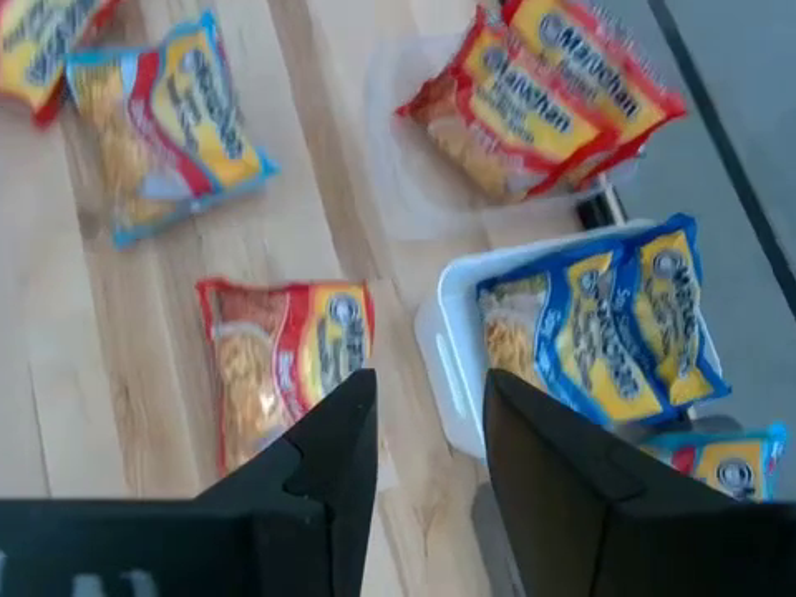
Q: Tell me whether the blue-and-yellow packet at [660, 279] is left or right of the end effector.
A: Should be right.
Q: Tell me whether the blue packet at [155, 100] is left or right of the end effector.
A: Should be left.
Q: Determine the vertical component, in the gripper camera image, of the blue packet at [155, 100]'s offset from the gripper's pointing line.
A: Offset is 57 mm up.
